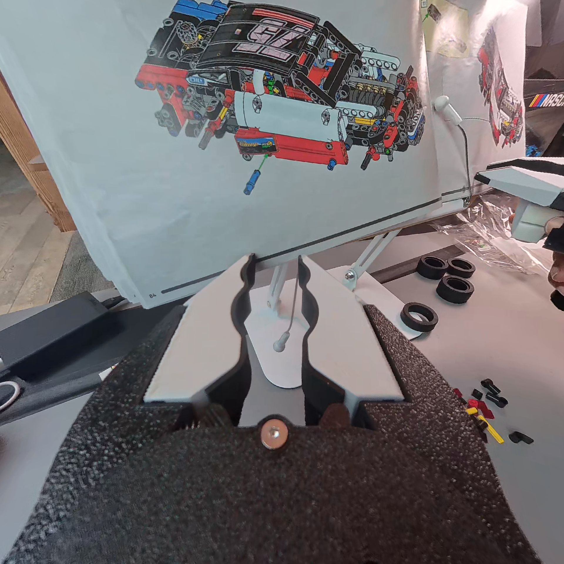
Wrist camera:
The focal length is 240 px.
Please report the distance between the lens and the spot at pixel <15, 480>. Report lengths in inches. Just the number.
=> 7.5
What's the depth of the spot at pixel <439, 79> in this frame in inches? Just the number.
=> 7.2
Checking: how far is the spot at pixel <180, 75> from my camera right now in inches? Just the number.
=> 4.6
Need depth of the spot at pixel <244, 300> from the camera. Report lengths in inches. Just the number.
=> 4.0
What's the depth to the spot at pixel <28, 246> in inches? Just the number.
=> 68.7
Quick one: depth of the spot at pixel <102, 163> in inches? Just the number.
=> 4.7
